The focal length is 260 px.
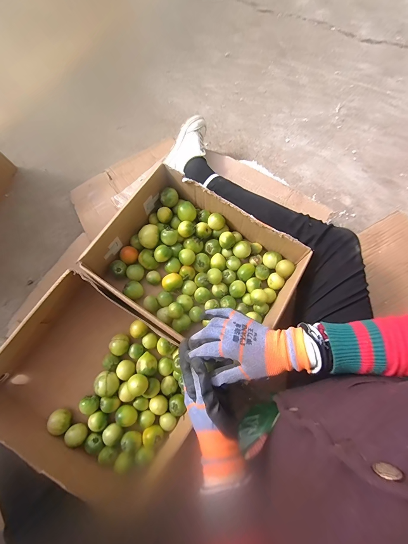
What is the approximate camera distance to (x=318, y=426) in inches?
10.16

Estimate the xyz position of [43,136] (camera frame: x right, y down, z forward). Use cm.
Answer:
(-51.2, -43.2, 82.5)

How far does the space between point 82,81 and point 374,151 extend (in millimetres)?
953

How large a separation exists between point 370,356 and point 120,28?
122.6 centimetres

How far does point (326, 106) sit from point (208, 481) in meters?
1.001

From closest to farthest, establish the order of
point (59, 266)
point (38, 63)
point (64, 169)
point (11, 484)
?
point (11, 484)
point (59, 266)
point (64, 169)
point (38, 63)

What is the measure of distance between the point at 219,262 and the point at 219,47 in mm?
820

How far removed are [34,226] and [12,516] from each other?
0.611m

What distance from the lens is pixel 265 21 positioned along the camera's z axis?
0.930m

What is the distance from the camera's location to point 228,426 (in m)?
0.338

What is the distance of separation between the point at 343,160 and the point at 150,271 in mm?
655

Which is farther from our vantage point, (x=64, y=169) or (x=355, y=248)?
(x=64, y=169)

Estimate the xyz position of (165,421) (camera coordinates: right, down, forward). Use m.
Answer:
(-0.073, 0.287, 0.497)

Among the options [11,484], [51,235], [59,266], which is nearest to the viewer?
[11,484]

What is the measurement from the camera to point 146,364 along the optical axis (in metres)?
0.502

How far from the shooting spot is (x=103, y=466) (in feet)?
1.507

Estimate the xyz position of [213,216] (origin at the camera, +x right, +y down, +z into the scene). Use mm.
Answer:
(19, -117, 546)

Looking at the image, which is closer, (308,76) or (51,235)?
(51,235)

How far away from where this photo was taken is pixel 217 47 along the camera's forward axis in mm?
888

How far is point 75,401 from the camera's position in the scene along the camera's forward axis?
522 mm

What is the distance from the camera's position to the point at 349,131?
2.591 feet

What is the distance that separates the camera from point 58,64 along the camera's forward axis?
0.868 m

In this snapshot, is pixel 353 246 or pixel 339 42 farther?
pixel 339 42
